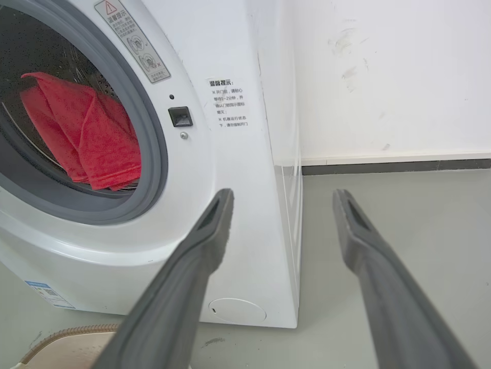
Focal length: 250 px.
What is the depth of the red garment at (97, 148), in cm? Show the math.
True span: about 17.2 cm
Opposite edges: (56, 78), (120, 187)
Span in pixels = sqrt((120 - 56)^2 + (187 - 78)^2) = 126 px
Depth = focal length * true span / span in pixels = 250 * 17.2 / 126 = 34.1 cm
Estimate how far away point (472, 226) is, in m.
0.69
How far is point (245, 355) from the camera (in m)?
0.51
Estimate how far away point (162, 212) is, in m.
0.38
